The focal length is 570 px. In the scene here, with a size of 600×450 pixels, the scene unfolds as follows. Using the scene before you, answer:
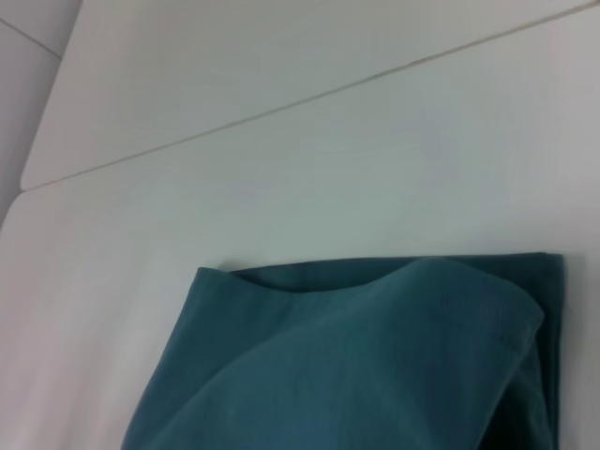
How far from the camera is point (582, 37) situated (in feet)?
0.957

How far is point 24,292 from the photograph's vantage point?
0.608 metres

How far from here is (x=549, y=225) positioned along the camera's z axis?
26.5 centimetres

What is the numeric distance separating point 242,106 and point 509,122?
23.9cm

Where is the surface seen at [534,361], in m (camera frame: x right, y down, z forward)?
(0.095, 0.055, 0.237)

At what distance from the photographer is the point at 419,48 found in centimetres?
36.4

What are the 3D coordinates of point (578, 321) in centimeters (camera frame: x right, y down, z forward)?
(11.5, 3.9, 24.2)

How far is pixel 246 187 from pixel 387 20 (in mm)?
155

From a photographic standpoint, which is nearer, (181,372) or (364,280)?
(364,280)

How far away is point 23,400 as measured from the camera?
0.523 meters

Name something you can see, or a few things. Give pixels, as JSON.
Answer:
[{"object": "folded shirt", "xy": [355, 366]}]

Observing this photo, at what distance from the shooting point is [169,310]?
1.405 ft

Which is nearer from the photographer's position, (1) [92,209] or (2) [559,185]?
(2) [559,185]

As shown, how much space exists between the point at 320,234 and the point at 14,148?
59.2 centimetres

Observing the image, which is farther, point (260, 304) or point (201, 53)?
point (201, 53)

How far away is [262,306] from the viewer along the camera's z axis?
36.4cm

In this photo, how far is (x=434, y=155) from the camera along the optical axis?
1.063 ft

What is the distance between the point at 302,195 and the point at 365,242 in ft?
0.227
